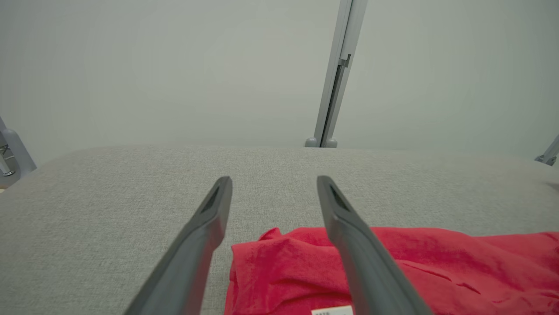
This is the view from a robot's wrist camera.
Along the optical axis, point column 146, row 14 is offset behind point column 338, row 173 by 186 mm.
Along the optical axis, point column 375, row 20 is offset behind point column 281, row 187 by 287 mm.
Along the optical axis, point column 91, row 71 is offset behind point column 507, row 288 by 391 mm.
The distance separating point column 507, row 288 and point column 146, row 14 is roughly 788 mm.
The distance between the lens and point column 267, row 183 is 286 mm.
